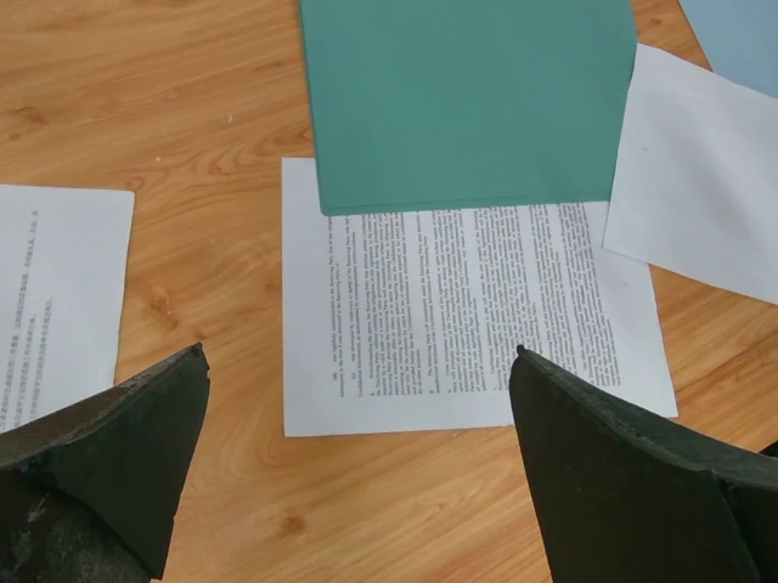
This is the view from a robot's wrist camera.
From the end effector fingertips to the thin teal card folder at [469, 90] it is 37cm.
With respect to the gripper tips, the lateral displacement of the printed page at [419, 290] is 4cm right.
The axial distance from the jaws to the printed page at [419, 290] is 17cm.
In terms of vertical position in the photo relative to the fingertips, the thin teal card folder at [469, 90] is further up.
